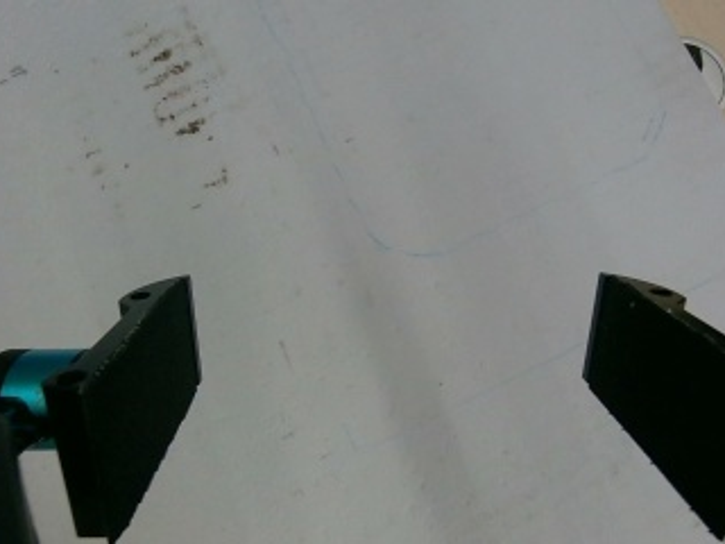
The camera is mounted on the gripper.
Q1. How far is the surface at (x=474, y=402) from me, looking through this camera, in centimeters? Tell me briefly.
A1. Somewhere near 24.8 cm.

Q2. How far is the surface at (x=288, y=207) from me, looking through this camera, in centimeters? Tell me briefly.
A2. Somewhere near 25.7 cm.

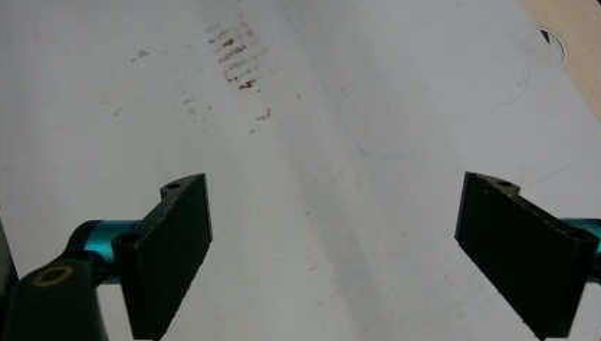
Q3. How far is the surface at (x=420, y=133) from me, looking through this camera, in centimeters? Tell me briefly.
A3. Somewhere near 27.2 cm.

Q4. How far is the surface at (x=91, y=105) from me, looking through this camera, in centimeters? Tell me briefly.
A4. Somewhere near 28.0 cm.

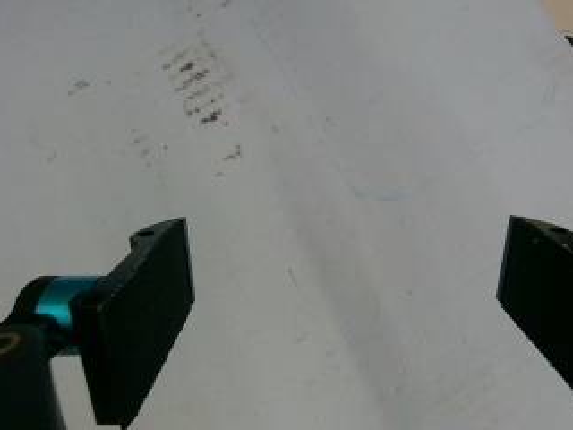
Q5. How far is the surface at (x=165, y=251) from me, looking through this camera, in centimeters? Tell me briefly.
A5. Somewhere near 8.8 cm.

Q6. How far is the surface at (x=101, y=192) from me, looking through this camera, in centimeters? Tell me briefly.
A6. Somewhere near 28.2 cm.

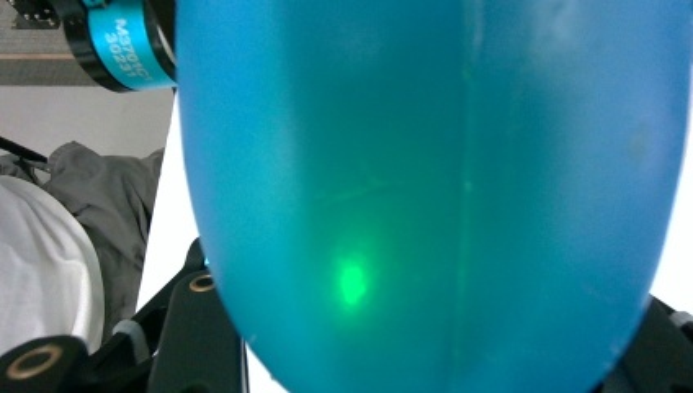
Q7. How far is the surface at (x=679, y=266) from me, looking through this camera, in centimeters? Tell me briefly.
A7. Somewhere near 30.4 cm.

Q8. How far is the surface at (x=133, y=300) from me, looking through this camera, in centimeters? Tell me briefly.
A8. Somewhere near 35.3 cm.

